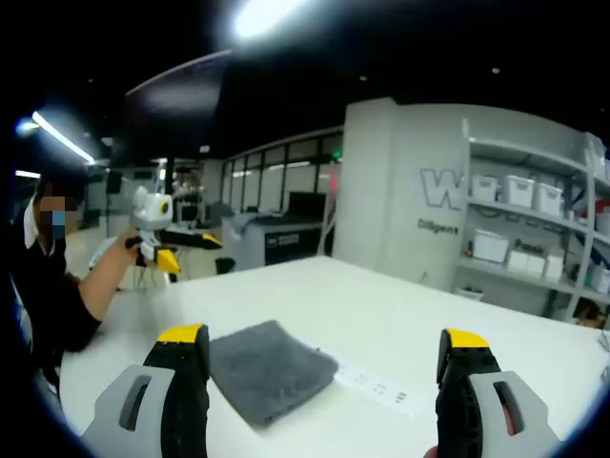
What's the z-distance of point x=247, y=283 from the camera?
Its depth is about 2.2 ft.

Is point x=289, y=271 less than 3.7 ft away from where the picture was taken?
yep

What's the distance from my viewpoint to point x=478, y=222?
Estimated at 5.8 ft.

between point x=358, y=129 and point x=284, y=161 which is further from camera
That would be point x=284, y=161.

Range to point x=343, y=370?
Maybe 1.1 ft.

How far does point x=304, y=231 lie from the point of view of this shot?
Roughly 8.6 ft from the viewpoint.

